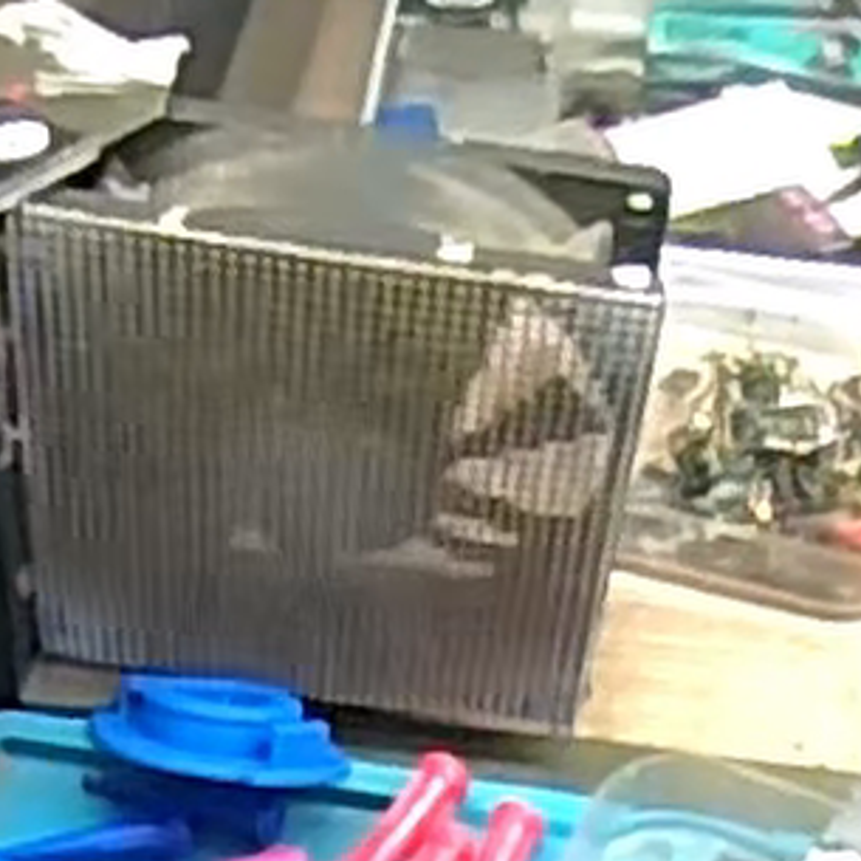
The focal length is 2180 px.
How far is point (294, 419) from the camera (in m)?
0.28
